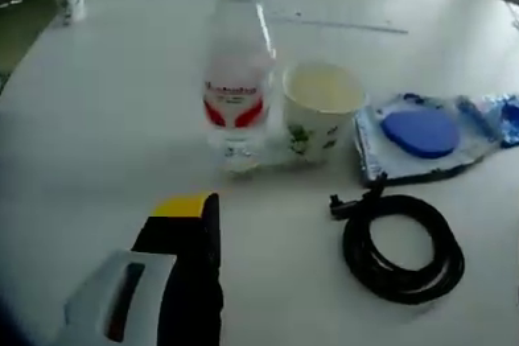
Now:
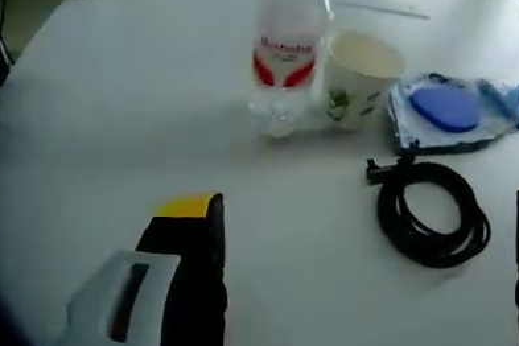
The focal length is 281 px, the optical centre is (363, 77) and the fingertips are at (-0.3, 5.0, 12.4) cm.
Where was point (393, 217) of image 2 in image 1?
[359, 254]
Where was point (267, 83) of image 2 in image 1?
[219, 124]
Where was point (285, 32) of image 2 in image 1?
[229, 73]
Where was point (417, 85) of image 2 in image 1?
[390, 108]
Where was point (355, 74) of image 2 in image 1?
[311, 110]
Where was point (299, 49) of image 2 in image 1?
[242, 91]
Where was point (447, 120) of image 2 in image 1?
[421, 146]
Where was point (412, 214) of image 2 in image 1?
[378, 251]
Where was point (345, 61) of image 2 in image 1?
[299, 97]
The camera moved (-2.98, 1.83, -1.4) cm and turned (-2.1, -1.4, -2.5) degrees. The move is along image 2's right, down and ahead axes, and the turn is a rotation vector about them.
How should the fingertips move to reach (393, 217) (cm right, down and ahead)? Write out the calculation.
Same point in image 1: (359, 254)
Lens distortion: too large to triangulate
Estimated depth ≈ 20.6 cm
Right of the camera ≈ 2.4 cm
Down from the camera ≈ 11.3 cm
From the fingertips = (right, down, depth) - fingertips = (2.4, 11.3, 20.6) - (-0.3, 5.0, 12.4) = (2.7, 6.3, 8.2) cm
Between the fingers? no
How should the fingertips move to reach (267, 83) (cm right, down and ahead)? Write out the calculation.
Same point in image 1: (219, 124)
Lens distortion: too large to triangulate
Estimated depth ≈ 20.0 cm
Right of the camera ≈ -7.1 cm
Down from the camera ≈ 0.5 cm
From the fingertips = (right, down, depth) - fingertips = (-7.1, 0.5, 20.0) - (-0.3, 5.0, 12.4) = (-6.8, -4.5, 7.6) cm
Between the fingers? no
